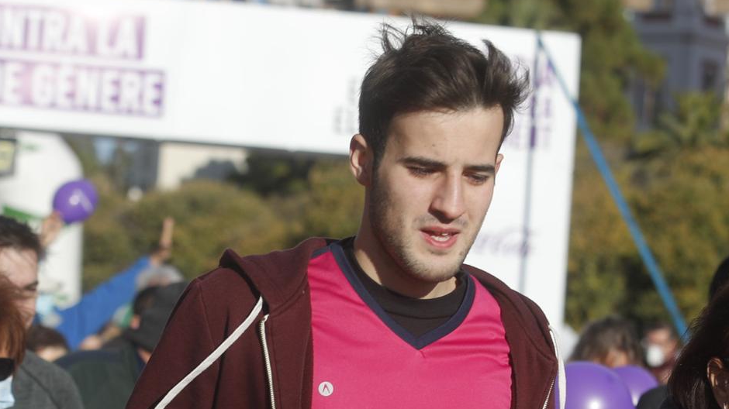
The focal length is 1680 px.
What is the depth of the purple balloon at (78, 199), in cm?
1107.8
